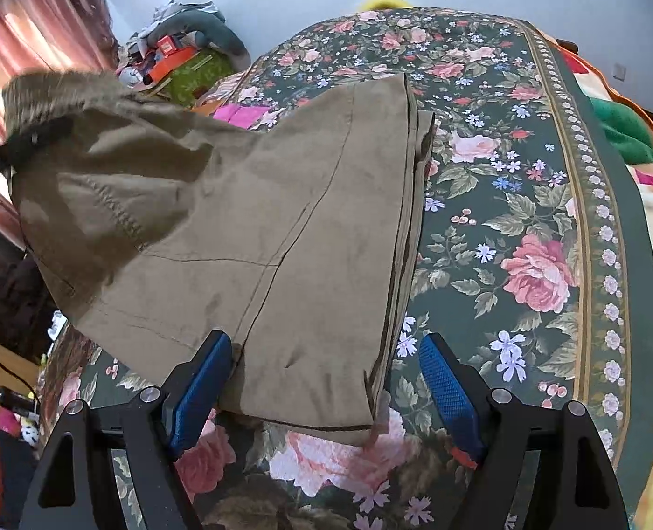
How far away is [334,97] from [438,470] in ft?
1.066

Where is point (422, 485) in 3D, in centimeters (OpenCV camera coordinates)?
(3.7, 8.5, 8.3)

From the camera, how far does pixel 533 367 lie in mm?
107

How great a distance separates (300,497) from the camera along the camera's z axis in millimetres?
80

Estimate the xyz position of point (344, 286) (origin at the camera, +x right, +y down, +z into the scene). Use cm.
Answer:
(0.9, 1.1, 14.5)

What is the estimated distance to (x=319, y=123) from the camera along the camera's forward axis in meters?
0.263

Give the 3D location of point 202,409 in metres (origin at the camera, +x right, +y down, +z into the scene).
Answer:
(-0.040, 0.047, 0.079)

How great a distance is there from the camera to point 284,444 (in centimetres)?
9.5

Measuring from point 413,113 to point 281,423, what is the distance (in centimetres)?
28.3

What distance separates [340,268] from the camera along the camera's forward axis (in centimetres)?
15.2

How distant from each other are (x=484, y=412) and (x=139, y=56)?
2.140 m

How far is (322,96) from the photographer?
280 mm

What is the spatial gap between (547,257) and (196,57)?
1782 millimetres

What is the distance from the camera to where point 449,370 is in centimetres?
8.3

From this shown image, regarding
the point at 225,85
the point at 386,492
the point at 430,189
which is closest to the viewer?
the point at 386,492

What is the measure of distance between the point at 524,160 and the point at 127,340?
1.053 feet

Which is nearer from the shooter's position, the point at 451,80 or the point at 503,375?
the point at 503,375

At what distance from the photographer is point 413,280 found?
0.165m

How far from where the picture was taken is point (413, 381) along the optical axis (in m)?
0.116

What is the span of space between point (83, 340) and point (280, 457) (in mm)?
170

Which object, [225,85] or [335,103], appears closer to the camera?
[335,103]

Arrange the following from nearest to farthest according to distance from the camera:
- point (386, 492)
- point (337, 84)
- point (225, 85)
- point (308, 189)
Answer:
point (386, 492)
point (308, 189)
point (337, 84)
point (225, 85)

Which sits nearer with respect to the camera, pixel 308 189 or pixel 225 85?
pixel 308 189
